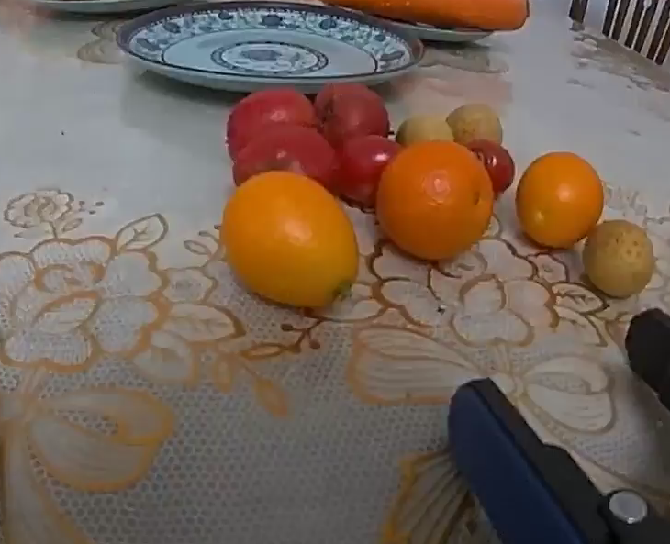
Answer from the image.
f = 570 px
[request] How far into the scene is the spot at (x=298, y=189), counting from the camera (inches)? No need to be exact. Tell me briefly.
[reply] 5 inches.
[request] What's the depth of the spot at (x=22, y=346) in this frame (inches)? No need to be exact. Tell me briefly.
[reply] Close to 5 inches.
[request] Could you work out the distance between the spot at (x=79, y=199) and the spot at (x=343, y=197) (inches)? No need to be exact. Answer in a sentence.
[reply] It comes to 4 inches.
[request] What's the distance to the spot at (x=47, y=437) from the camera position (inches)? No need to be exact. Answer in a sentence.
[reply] It's about 4 inches away.
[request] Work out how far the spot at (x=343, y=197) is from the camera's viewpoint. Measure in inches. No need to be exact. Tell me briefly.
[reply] Estimated at 8 inches.
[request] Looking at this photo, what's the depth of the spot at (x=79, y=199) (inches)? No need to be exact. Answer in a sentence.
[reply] I'd estimate 7 inches.
